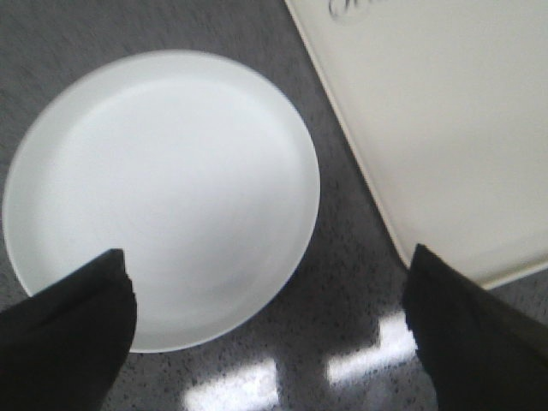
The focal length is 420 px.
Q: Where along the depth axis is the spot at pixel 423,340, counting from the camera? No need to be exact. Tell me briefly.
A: 10 cm, roughly.
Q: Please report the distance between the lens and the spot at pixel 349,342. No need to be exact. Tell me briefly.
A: 23 cm.
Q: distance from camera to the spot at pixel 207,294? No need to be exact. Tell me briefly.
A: It's roughly 24 cm from the lens.
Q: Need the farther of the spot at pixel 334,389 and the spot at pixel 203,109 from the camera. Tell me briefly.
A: The spot at pixel 203,109.
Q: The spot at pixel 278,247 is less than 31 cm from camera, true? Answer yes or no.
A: yes
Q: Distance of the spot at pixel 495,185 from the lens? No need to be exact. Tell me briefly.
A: The spot at pixel 495,185 sits about 25 cm away.
